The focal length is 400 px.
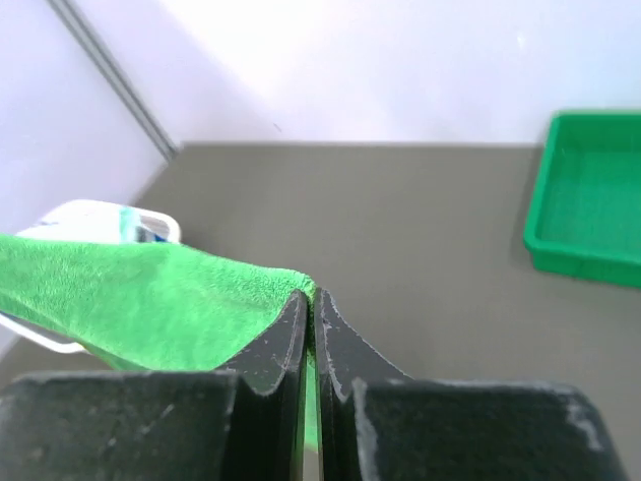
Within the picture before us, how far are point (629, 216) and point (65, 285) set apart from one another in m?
0.579

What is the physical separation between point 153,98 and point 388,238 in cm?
64.1

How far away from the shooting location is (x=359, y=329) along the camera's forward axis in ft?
1.630

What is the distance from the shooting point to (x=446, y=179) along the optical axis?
616mm

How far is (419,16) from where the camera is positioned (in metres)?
0.533

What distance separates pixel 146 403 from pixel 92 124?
0.965 meters

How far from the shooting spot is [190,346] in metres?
0.166

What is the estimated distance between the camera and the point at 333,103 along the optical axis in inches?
27.48

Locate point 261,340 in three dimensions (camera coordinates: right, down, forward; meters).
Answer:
(-0.014, 0.024, 0.094)

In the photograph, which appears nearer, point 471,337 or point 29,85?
point 471,337

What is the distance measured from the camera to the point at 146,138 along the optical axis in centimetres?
95.0

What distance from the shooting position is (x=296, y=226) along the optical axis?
0.653m

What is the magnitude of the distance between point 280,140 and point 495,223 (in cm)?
46.5

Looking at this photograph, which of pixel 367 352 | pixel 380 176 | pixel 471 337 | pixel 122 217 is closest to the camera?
pixel 367 352

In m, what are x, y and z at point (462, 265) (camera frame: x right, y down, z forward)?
(0.183, 0.033, 0.509)

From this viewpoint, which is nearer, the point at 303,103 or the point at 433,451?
the point at 433,451

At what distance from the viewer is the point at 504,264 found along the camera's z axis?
0.492 metres

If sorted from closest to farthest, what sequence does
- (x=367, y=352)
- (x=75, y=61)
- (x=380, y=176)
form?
(x=367, y=352), (x=380, y=176), (x=75, y=61)

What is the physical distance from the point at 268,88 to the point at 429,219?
38.7 centimetres

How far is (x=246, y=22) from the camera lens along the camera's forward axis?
0.643 metres

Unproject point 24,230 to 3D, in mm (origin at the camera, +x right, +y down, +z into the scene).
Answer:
(-565, -19, 755)

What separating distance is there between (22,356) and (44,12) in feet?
2.023

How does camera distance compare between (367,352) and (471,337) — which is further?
(471,337)
